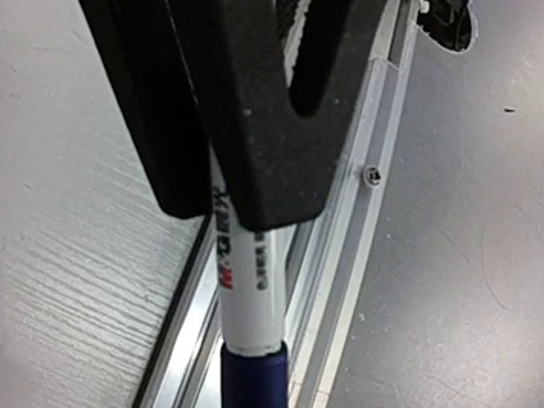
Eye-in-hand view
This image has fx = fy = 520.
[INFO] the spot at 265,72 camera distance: 2.3 in
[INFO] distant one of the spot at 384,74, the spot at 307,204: The spot at 384,74
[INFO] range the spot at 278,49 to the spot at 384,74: 10.9 in
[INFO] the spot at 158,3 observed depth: 2.6 in
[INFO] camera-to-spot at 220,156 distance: 2.5 in
